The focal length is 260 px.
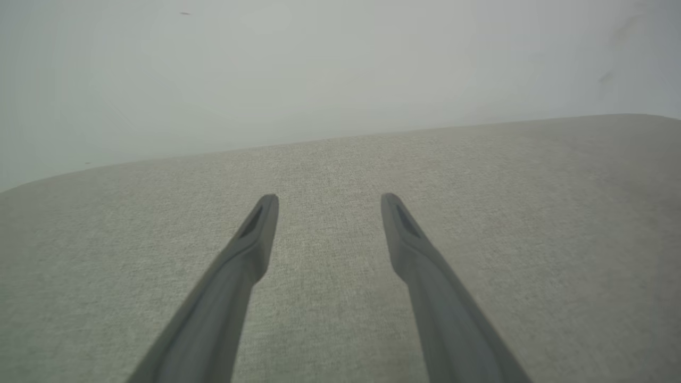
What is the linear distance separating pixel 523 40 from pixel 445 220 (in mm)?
492

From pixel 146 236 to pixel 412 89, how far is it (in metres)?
0.479

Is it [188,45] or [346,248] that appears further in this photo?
[188,45]

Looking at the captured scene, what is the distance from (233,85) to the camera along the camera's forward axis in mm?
451

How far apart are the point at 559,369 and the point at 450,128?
32.2 cm

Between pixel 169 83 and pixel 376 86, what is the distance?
1.196 feet

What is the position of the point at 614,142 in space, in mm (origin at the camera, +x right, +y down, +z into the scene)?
(353, -52, 318)

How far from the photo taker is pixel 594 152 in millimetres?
293

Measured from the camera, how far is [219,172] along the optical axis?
11.51 inches

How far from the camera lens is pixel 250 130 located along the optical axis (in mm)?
499

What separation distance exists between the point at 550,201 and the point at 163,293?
1.005 feet

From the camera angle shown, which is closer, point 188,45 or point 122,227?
point 122,227

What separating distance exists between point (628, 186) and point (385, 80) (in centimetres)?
37.3

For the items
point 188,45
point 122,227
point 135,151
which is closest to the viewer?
point 122,227

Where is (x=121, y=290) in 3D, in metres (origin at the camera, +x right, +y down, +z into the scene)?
(-0.144, 0.071, 0.164)

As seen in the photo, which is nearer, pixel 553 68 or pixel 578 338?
pixel 578 338

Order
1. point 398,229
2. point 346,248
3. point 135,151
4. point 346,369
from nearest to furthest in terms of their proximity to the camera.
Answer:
point 398,229 < point 346,369 < point 346,248 < point 135,151

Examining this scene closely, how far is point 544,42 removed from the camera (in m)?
0.494

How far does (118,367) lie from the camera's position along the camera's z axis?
127 millimetres

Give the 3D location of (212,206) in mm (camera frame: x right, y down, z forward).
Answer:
(-116, 21, 234)

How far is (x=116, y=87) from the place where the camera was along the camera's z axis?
1.388ft

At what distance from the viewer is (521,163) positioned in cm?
27.4

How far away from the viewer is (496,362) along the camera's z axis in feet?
0.163
